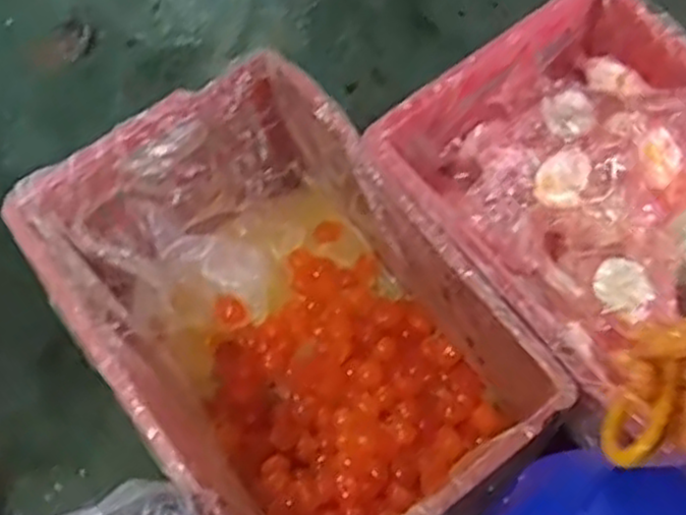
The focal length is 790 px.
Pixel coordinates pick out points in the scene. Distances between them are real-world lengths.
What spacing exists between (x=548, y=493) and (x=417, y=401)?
36.0 cm

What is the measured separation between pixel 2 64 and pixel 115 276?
45.4 cm

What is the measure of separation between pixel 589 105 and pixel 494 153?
100 millimetres

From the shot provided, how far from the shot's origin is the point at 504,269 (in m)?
0.656

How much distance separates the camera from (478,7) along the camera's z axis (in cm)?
101.9

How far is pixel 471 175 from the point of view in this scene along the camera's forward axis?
78.9cm

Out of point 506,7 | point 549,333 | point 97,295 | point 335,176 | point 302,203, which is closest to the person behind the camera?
point 549,333

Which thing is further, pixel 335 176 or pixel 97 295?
pixel 335 176

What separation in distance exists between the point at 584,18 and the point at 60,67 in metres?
0.665

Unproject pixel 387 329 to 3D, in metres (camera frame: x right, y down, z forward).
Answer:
(0.048, 0.078, 0.848)

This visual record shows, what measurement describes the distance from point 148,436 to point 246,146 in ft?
1.096

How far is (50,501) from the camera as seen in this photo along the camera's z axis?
0.867 meters

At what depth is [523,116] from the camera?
0.763m

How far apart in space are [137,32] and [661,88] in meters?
0.652

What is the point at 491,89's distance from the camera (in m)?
0.755

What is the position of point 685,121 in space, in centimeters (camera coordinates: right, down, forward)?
(31.1, -12.4, 70.2)

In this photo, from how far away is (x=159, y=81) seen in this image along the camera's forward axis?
102.5 centimetres

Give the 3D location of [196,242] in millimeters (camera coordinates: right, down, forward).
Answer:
(-156, -15, 866)

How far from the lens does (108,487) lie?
88.1 cm

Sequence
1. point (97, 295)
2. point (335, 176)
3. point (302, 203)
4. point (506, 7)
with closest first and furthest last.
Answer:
point (97, 295) → point (335, 176) → point (302, 203) → point (506, 7)

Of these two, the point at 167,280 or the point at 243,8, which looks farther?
the point at 243,8

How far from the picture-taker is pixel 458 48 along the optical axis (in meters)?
1.001

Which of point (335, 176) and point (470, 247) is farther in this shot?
point (335, 176)
